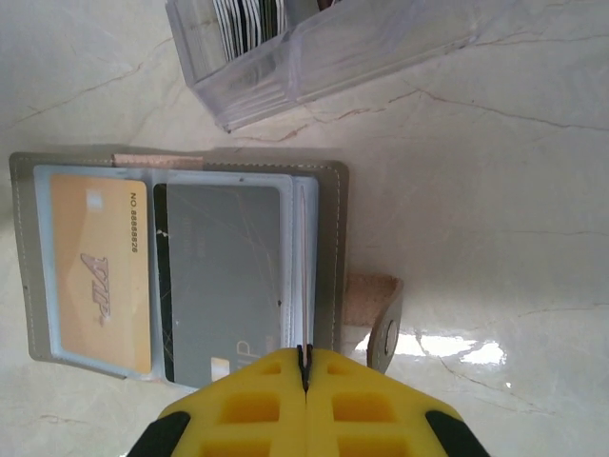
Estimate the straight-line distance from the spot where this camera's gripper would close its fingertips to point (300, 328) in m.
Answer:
0.045

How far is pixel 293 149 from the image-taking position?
0.457ft

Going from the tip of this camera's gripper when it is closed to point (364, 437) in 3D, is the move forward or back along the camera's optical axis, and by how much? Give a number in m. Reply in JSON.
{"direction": "back", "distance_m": 0.036}

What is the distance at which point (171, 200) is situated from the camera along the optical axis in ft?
0.478

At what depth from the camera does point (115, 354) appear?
16.9 cm

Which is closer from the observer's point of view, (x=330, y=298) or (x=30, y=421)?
(x=330, y=298)

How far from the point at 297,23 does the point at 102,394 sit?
196 millimetres

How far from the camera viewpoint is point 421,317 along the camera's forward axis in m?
0.135

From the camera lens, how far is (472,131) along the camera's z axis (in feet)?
0.395

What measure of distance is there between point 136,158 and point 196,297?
6.6cm

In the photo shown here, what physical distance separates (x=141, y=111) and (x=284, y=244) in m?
0.085

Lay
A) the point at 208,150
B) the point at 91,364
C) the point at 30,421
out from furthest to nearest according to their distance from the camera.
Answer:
the point at 30,421, the point at 91,364, the point at 208,150

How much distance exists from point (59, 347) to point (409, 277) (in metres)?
0.170

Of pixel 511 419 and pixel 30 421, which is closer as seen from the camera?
pixel 511 419

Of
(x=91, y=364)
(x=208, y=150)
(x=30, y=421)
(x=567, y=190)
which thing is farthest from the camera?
(x=30, y=421)

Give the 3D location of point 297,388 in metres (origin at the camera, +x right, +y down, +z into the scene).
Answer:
(0.000, 0.030, 0.070)

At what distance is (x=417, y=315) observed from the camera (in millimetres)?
135

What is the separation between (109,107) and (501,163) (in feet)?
0.514

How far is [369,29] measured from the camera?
0.125 metres

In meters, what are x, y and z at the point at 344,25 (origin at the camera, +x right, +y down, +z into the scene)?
(0.015, -0.070, 0.127)

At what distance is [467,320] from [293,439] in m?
0.096

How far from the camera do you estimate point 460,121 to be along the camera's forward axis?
12.1 centimetres

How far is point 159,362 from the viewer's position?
16.1 cm

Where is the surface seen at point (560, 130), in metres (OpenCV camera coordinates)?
(0.080, -0.030, 0.113)

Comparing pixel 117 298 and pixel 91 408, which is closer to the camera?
pixel 117 298

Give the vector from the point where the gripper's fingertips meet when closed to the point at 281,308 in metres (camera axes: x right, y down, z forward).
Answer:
(-0.008, -0.006, 0.046)

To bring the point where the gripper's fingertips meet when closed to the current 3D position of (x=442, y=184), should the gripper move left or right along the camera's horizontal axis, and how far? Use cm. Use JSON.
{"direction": "right", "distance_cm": 4.6}
